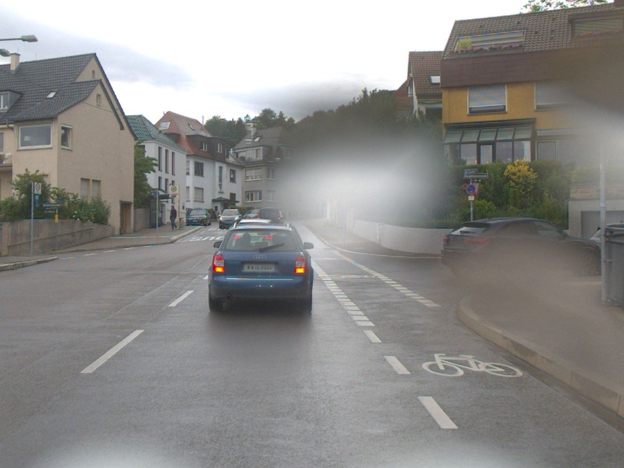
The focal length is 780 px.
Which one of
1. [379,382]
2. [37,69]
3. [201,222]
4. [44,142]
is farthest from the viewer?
[201,222]

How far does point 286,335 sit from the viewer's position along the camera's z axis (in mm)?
10494

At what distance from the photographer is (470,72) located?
132 feet

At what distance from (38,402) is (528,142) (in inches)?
1426

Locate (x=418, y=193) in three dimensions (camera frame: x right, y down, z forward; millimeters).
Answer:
(5010, -1827, 36883)

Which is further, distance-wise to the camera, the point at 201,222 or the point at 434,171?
the point at 201,222

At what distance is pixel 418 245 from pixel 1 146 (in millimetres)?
33312

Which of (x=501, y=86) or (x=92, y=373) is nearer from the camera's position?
(x=92, y=373)

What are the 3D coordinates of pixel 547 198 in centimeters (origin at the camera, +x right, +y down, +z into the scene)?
(1034, -151, 3480)

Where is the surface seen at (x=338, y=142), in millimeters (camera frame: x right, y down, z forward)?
(1927, -6319, 56003)

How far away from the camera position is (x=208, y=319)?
474 inches

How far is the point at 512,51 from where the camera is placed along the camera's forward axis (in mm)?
39965

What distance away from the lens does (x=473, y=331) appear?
11151 millimetres

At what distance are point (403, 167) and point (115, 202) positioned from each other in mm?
23213

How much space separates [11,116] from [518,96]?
3202 cm

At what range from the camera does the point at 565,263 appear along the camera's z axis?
2045cm

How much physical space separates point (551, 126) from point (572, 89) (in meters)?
2.08

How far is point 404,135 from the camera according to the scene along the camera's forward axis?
118 ft

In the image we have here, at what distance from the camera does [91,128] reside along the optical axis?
49414 mm

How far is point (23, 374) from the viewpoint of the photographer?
25.4ft

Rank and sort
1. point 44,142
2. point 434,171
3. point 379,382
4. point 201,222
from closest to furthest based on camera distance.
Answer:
1. point 379,382
2. point 434,171
3. point 44,142
4. point 201,222

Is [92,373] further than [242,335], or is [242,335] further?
[242,335]

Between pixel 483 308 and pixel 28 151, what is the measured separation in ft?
133
